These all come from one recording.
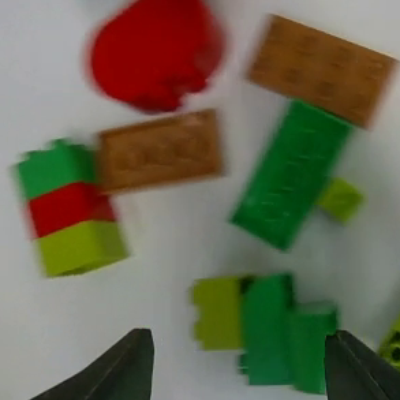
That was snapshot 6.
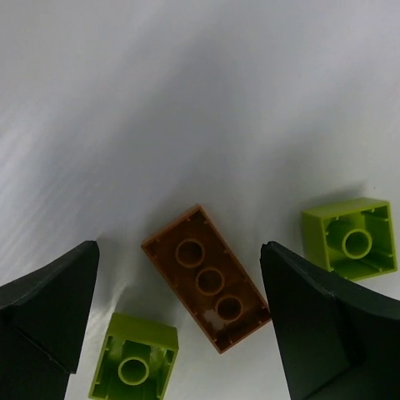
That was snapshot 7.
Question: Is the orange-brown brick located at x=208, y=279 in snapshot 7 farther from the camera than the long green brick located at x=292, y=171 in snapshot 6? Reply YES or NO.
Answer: NO

